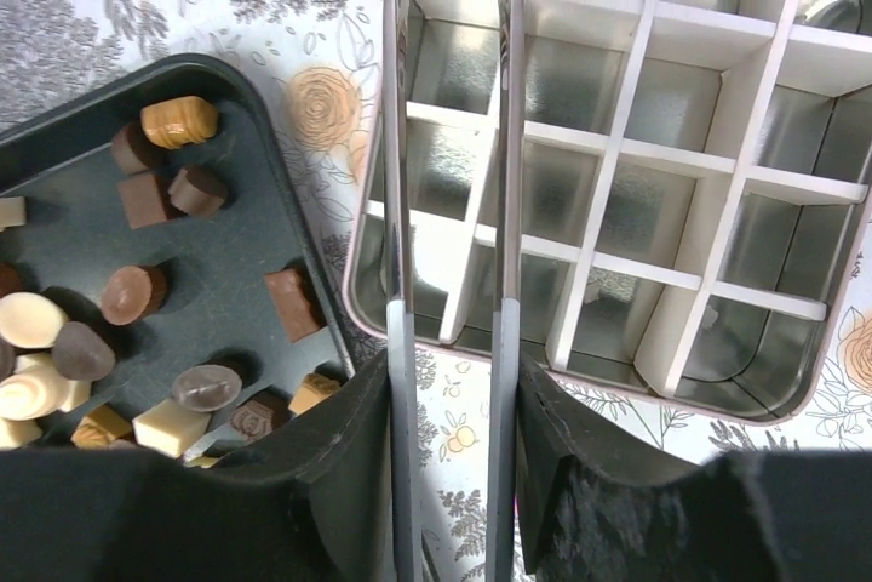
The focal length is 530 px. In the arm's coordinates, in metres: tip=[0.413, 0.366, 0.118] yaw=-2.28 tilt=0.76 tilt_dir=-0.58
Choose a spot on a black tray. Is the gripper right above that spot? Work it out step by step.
Black tray: at (42, 163)
Where the gripper would land: (484, 306)
Offset right in the image ~ -0.233 m
Offset up in the image ~ 0.074 m
Image right, in the arm's axes = (cos(yaw), sin(yaw)) = (cos(-2.28), sin(-2.28)) = (-0.651, -0.759)
Image up, in the arm's axes = (-sin(yaw), cos(yaw)) = (0.759, -0.651)
Move = offset right * image right + offset up * image up = -0.233 * (-0.651, -0.759) + 0.074 * (0.759, -0.651) = (0.208, 0.129) m
Goal = tip + move = (0.413, 0.366) + (0.208, 0.129) = (0.621, 0.495) m
Distance to move = sqrt(0.208**2 + 0.129**2) = 0.245 m
Lined up (within 0.02 m)? 0.245 >= 0.02, so no
